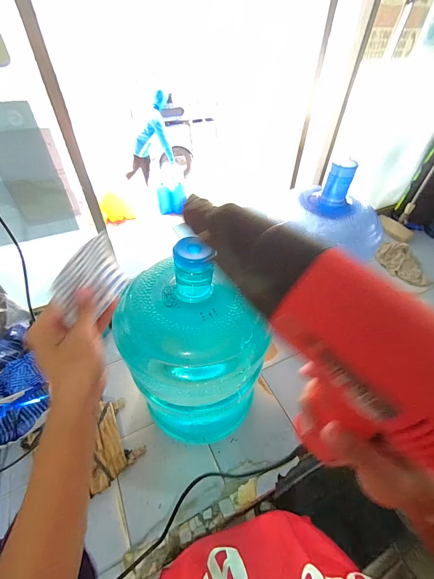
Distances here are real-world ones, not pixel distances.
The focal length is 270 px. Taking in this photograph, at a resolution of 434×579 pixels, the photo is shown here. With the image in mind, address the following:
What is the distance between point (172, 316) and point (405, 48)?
3.772 feet

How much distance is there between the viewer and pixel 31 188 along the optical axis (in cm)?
61.9

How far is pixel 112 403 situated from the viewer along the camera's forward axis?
66.2 cm

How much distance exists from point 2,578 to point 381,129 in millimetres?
1615

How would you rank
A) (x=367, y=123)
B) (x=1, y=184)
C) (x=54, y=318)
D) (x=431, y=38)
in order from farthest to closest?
(x=367, y=123) → (x=431, y=38) → (x=1, y=184) → (x=54, y=318)

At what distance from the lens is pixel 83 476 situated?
27.7 cm

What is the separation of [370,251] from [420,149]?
1.089 meters

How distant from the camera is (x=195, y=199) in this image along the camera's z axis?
0.193 metres

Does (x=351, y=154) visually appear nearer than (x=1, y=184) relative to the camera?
No

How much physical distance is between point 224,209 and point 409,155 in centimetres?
152.3

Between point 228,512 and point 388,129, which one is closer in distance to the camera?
point 228,512

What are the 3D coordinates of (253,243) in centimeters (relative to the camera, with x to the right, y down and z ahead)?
(2.2, -2.8, 16.1)

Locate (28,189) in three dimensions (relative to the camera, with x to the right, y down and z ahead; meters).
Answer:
(-0.438, -0.232, 0.617)

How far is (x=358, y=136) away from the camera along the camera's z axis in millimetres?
1195

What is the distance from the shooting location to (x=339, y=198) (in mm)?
579

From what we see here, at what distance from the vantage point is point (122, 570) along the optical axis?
18.89 inches

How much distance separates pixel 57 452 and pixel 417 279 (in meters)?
1.280

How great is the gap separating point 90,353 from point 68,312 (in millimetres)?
53

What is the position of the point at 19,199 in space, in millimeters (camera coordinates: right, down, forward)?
(-463, -210, 624)

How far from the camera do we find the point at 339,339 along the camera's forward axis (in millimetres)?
138

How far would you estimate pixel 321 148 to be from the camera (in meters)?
0.883

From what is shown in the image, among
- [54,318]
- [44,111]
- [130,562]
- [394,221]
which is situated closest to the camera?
[54,318]

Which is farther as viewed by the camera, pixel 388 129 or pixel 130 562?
pixel 388 129
